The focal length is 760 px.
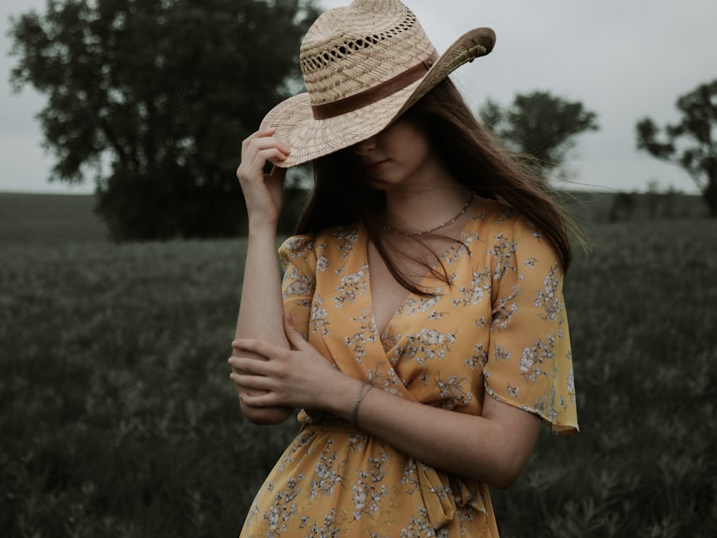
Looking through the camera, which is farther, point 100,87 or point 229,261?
point 100,87

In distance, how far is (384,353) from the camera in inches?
76.7

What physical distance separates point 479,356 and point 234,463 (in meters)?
3.14

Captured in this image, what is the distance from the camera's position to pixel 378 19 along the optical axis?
2.04 m

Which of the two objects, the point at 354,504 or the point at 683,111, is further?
the point at 683,111

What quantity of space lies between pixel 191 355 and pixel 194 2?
3164cm

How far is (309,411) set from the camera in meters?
2.13

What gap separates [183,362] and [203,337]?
834mm

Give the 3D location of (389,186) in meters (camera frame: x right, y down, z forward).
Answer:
(0.09, -0.23, 2.10)

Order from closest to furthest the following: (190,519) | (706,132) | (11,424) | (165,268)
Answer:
(190,519) < (11,424) < (165,268) < (706,132)

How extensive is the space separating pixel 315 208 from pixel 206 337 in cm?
574

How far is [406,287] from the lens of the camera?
2.05 metres

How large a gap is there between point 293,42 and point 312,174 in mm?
35512

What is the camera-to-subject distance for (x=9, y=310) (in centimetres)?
971

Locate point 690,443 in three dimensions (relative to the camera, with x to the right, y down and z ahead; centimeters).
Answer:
(198, 104, 444)

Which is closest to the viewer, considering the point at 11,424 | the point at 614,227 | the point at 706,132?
the point at 11,424

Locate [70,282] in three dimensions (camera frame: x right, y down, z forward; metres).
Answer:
(-4.63, 0.22, 12.42)

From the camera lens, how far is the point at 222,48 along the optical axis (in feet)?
111

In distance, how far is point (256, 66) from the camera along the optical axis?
117 ft

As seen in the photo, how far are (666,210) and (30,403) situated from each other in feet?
94.8

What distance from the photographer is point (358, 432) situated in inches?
81.3

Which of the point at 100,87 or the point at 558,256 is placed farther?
the point at 100,87

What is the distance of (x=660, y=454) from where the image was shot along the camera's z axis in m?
4.29
